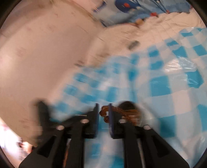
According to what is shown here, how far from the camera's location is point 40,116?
12.5cm

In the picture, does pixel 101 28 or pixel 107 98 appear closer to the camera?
pixel 107 98

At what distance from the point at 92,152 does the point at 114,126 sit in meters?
0.215

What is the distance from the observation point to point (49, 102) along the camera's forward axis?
0.439 m

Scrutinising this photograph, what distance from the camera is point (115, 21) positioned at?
0.676 metres

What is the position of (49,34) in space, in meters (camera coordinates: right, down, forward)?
(-0.678, -0.647, 0.651)

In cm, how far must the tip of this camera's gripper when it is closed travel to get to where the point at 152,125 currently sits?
12.3

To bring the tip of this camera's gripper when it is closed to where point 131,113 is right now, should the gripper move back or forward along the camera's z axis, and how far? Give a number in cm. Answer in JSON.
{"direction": "forward", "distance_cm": 4.9}

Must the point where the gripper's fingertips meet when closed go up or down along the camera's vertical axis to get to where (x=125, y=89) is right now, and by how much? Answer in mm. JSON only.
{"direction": "up", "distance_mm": 28}

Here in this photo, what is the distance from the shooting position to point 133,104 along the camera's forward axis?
0.587 feet

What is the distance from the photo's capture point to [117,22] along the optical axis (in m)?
0.693

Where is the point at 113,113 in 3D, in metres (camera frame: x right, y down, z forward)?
(0.013, 0.035, 0.101)

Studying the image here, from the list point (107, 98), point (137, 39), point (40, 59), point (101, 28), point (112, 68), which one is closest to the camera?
point (107, 98)

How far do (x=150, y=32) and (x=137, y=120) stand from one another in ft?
1.934

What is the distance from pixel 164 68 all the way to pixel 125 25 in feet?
2.519

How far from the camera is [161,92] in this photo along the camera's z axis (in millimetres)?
156

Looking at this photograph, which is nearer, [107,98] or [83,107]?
[107,98]

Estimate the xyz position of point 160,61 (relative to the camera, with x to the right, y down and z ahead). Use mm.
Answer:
(210, -95, 229)

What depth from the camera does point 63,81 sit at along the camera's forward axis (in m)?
0.507

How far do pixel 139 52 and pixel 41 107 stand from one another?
0.465 m

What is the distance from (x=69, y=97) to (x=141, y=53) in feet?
1.499

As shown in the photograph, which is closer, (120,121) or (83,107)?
(120,121)

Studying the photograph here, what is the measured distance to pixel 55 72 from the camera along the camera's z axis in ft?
2.308

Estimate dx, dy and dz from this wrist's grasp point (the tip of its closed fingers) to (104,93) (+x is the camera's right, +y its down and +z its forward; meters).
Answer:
(0.001, -0.011, 0.186)

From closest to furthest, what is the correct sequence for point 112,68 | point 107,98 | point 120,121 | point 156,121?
point 120,121 < point 156,121 < point 107,98 < point 112,68

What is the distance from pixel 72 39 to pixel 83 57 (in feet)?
1.000

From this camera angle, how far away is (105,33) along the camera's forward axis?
757mm
